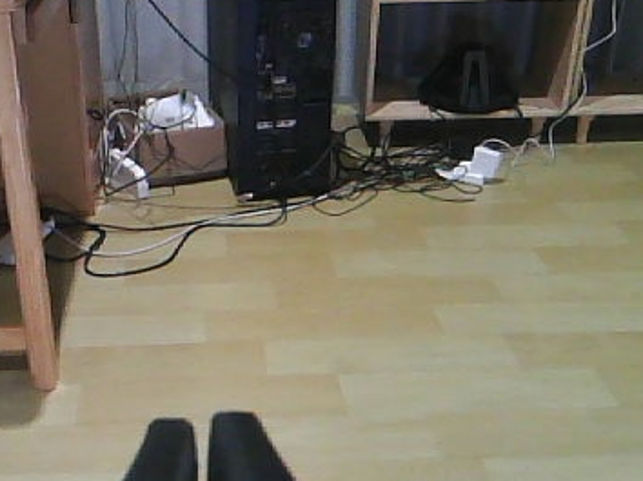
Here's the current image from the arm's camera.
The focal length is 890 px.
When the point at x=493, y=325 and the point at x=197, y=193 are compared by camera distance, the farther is the point at x=197, y=193.
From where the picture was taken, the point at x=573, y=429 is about 5.4 ft away.
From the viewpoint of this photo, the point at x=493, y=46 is 9.7 ft away.
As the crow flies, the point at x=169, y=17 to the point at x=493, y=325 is 5.0 ft.
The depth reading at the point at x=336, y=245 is 7.4 ft.
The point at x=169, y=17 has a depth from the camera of 9.4 ft.
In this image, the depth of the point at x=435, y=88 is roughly 9.4 ft.
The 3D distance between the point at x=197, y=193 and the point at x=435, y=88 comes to 2.8 ft.
